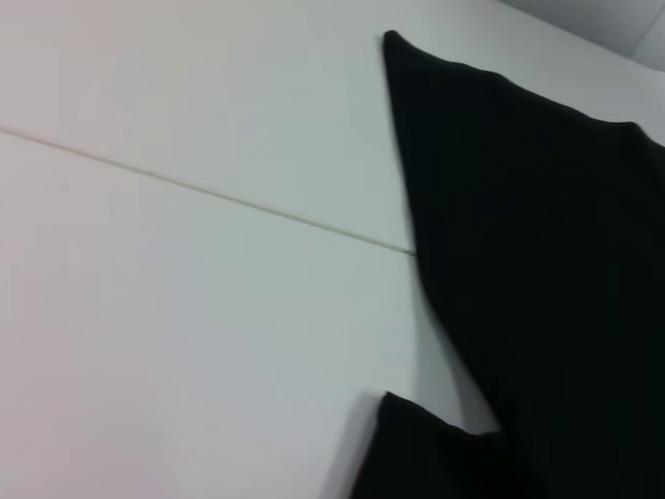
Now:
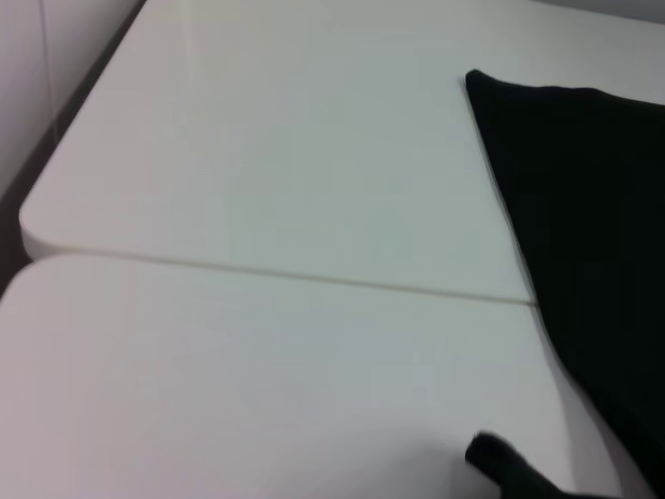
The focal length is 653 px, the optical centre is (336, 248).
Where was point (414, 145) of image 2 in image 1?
[323, 89]
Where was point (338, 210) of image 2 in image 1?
[238, 133]
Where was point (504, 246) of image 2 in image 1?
[393, 198]
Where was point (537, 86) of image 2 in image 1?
[449, 61]
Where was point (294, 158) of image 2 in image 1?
[200, 74]
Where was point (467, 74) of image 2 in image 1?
[385, 34]
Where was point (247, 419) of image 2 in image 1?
[109, 313]
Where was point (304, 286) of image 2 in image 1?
[191, 198]
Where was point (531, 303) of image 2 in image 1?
[409, 253]
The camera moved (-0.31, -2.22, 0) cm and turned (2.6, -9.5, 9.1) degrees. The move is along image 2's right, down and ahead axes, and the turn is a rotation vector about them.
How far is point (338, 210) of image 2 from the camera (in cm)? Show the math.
Match in image 1: (238, 133)
Lens distortion: small
Corrected for the turn = (238, 133) rotated by (-2.6, 9.5, -9.1) degrees = (333, 173)
Shift in y = 173 - 210 = -37 px
Pixels from centre = 173 - 248 = -75 px
Depth = (focal length · move down - pixels from centre · move ahead) / shift = (653 · (-2.22) - (-75) · 0) / (-37) = (-1449.66 - 0) / (-37) = -1449.66 / (-37) = 39.2 cm
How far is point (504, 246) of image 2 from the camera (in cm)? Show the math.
Match in image 1: (393, 198)
Lens distortion: small
Corrected for the turn = (393, 198) rotated by (-2.6, 9.5, -9.1) degrees = (497, 209)
Shift in y = 209 - 246 = -37 px
Pixels from centre = 209 - 248 = -39 px
Depth = (focal length · move down - pixels from centre · move ahead) / shift = (653 · (-2.22) - (-39) · 0) / (-37) = (-1449.66 - 0) / (-37) = -1449.66 / (-37) = 39.2 cm
